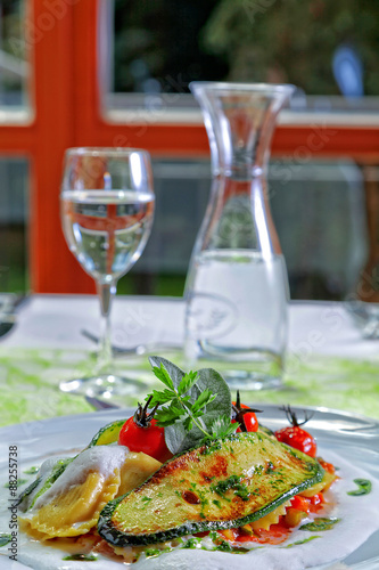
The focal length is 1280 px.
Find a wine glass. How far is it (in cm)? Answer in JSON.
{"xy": [106, 236], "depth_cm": 90.0}
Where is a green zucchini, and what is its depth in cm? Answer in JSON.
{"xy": [209, 489], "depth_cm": 65.1}
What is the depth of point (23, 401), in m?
0.85
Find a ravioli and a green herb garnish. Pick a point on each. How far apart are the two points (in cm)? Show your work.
Ravioli: pixel (85, 491), depth ≈ 64.3 cm
Green herb garnish: pixel (190, 405), depth ≈ 67.4 cm
Gap across the image ≈ 6.7 cm
Depth gap = 67.4 - 64.3 = 3.1 cm
Distance = sqrt(gap across the image^2 + depth gap^2) = sqrt(6.7^2 + 3.1^2) = 7.4 cm
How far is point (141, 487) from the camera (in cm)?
64.3
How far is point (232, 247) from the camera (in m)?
0.92
